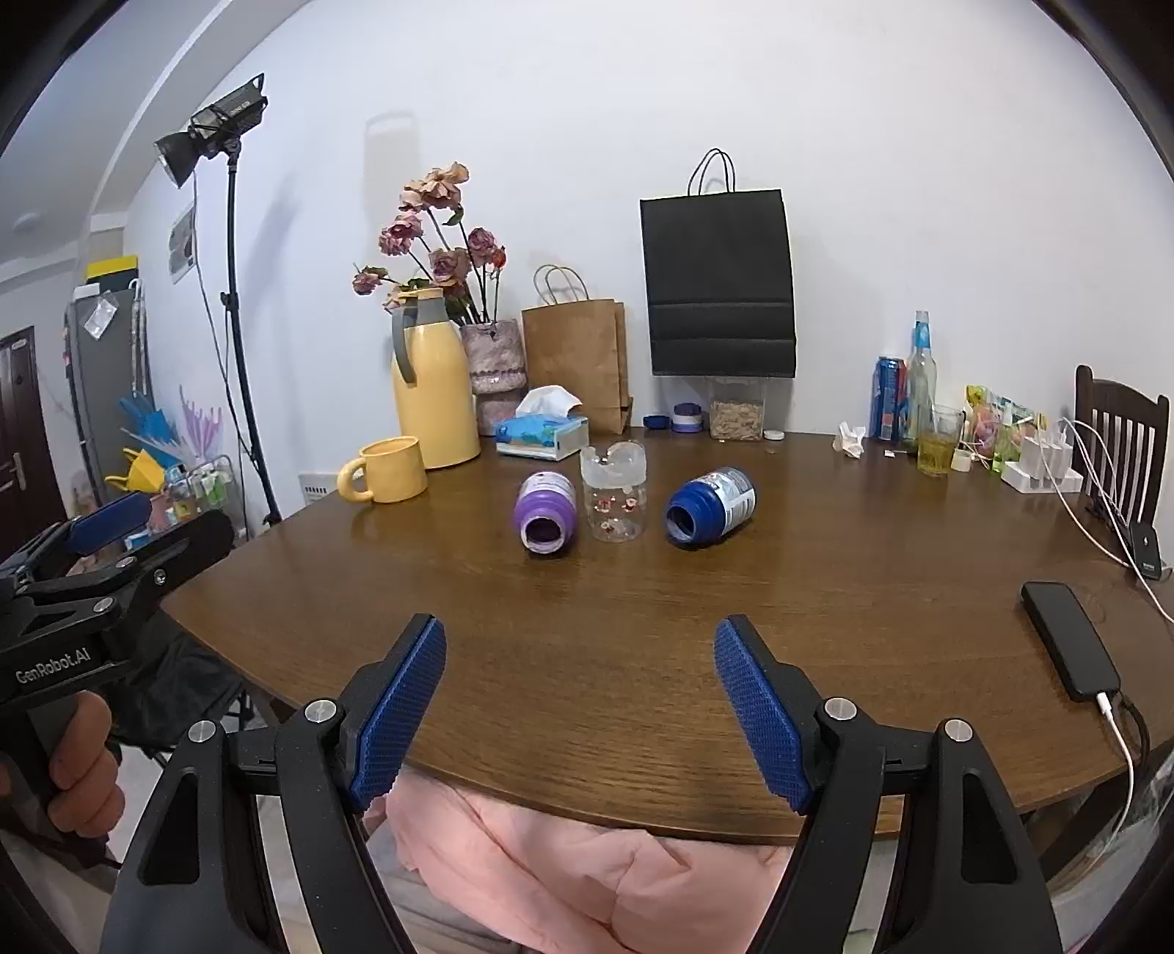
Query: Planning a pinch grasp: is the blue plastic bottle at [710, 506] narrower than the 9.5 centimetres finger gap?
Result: Yes
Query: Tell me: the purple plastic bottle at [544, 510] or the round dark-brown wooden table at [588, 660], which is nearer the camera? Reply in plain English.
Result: Closer: the round dark-brown wooden table
